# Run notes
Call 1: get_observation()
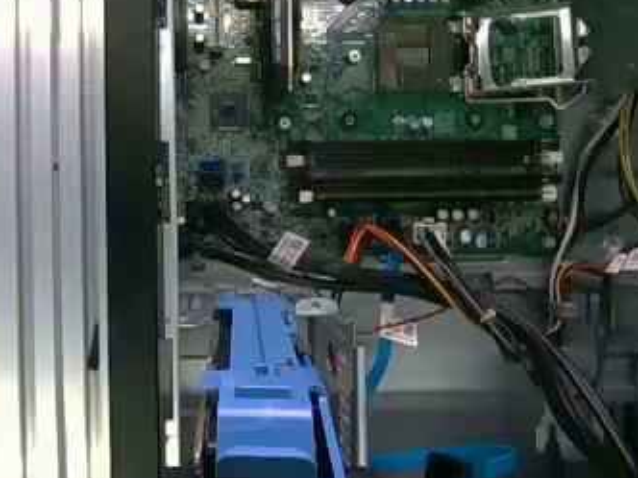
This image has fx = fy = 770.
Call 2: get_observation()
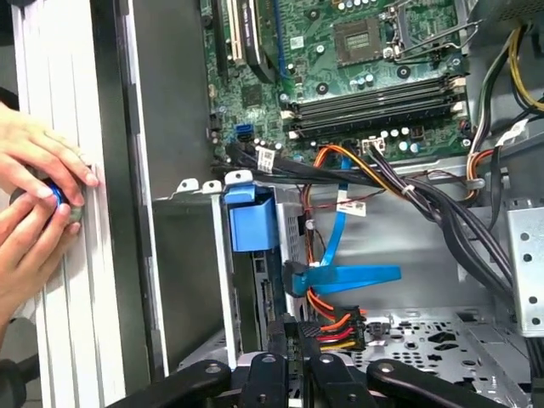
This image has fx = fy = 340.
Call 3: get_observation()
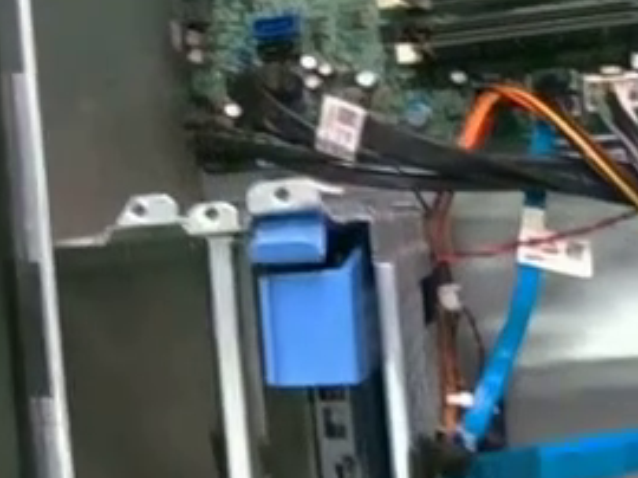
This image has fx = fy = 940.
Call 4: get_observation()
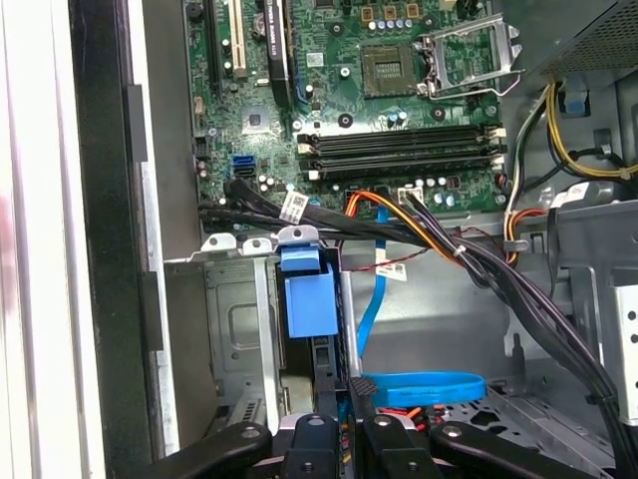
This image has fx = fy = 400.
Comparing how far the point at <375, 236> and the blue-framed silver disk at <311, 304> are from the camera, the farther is the point at <375, 236>.
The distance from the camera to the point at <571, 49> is 0.254 meters.
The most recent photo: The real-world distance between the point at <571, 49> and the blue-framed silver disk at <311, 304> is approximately 0.242 meters.
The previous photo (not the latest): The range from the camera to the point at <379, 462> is 0.230 meters.
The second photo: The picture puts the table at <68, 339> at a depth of 0.438 meters.
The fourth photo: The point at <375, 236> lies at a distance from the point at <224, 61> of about 0.185 meters.
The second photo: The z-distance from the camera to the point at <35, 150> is 0.390 meters.
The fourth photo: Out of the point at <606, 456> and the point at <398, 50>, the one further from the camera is the point at <398, 50>.
